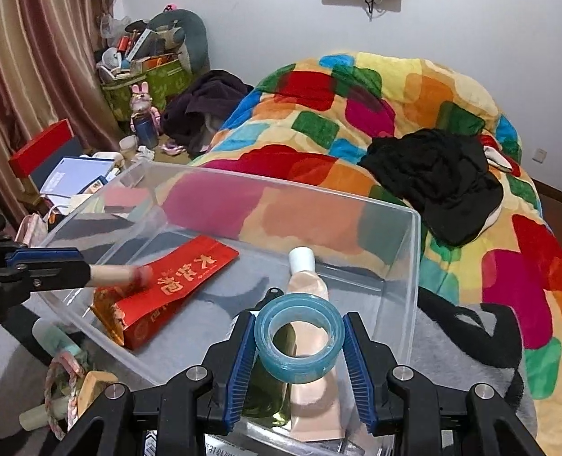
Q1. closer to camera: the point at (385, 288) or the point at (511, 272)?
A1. That's the point at (385, 288).

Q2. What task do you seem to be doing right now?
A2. You seem to be moving a light blue tape roll into or out of a clear bin.

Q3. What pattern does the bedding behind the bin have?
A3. It has a patchwork of irregular, brightly colored blocks.

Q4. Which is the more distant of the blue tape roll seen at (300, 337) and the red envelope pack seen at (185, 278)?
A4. My answer is the red envelope pack.

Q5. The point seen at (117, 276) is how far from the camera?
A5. I'd estimate 7 in.

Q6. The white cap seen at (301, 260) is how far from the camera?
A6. The camera is 8 in from the white cap seen at (301, 260).

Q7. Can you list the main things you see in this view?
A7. Clear bin, blue tape roll, red packet, pink tube, green bottle, colorful bedding, dark clothing

